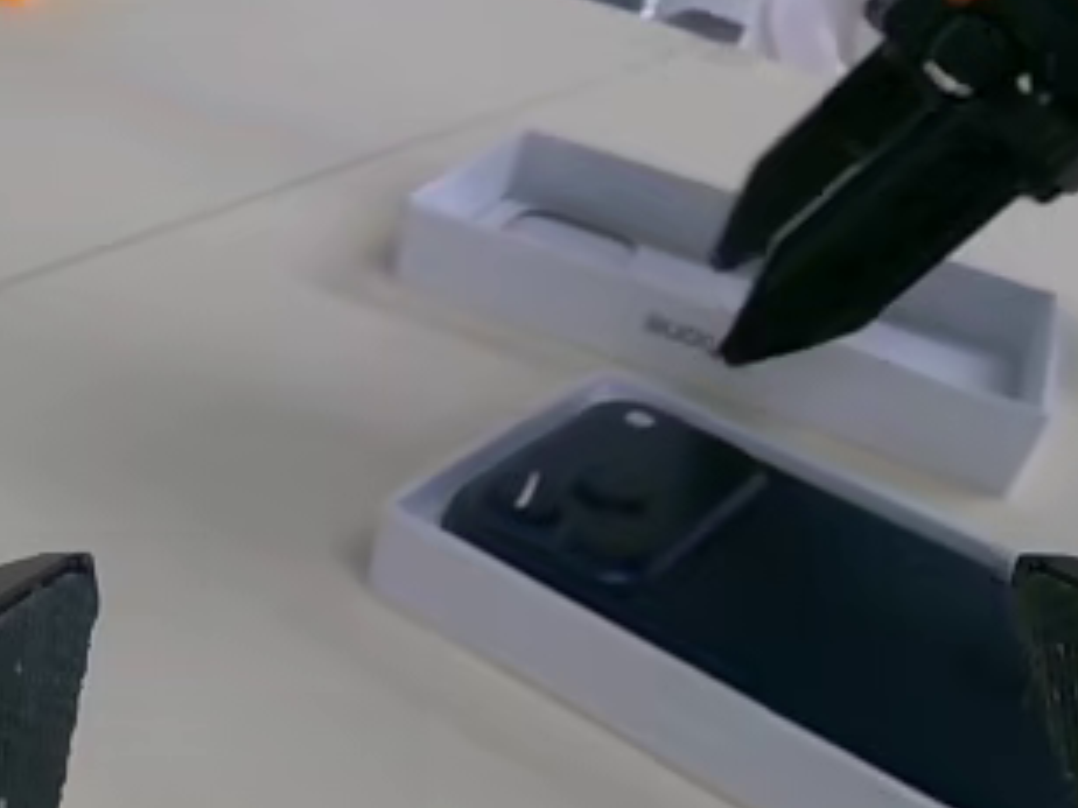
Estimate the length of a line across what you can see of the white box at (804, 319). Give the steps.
Actual span ≈ 17.9 cm
Opposite edges: (427, 186), (1051, 406)
Span in pixels = √((1051 − 427)² + (406 − 186)²) = 662 px
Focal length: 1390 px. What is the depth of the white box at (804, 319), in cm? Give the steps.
Depth = focal length × actual span / span in pixels = 1390 × 17.9 / 662 = 37.6 cm
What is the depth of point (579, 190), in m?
0.435
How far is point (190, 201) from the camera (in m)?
0.420
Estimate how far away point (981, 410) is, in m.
0.340
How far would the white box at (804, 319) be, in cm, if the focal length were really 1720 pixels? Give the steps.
Depth = focal length × actual span / span in pixels = 1720 × 17.9 / 662 = 46.5 cm
